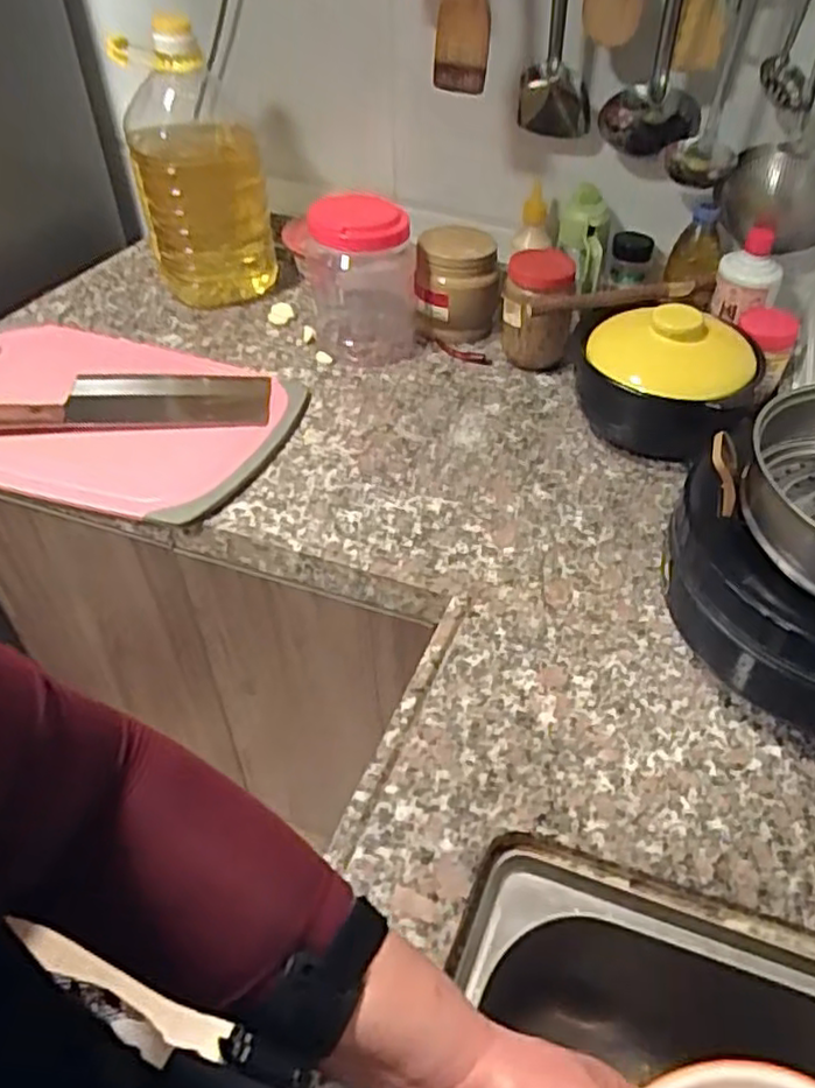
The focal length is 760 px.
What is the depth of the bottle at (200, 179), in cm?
97.9
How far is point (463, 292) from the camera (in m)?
0.96
